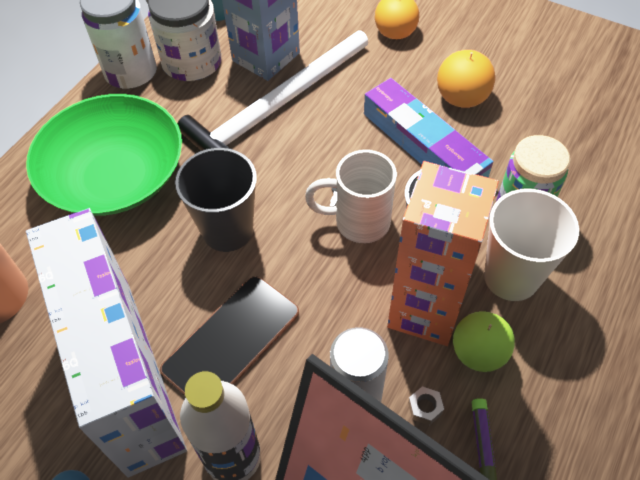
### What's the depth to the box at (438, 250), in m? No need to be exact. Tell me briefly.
Depth: 0.63 metres.

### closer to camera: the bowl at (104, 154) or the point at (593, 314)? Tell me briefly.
It's the point at (593, 314).

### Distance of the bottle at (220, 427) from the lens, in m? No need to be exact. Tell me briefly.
Maybe 0.58 metres.

